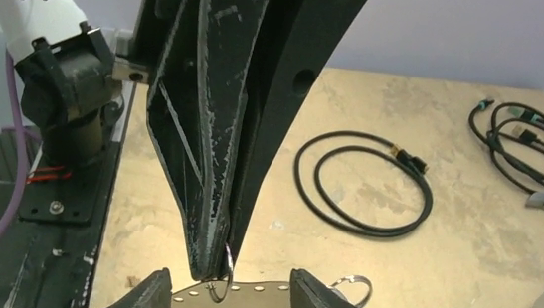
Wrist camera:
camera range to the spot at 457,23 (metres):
0.738
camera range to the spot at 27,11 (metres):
0.354
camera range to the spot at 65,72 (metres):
0.369
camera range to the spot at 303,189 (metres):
0.516
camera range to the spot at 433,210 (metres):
0.533
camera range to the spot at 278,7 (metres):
0.145
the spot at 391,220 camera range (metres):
0.506
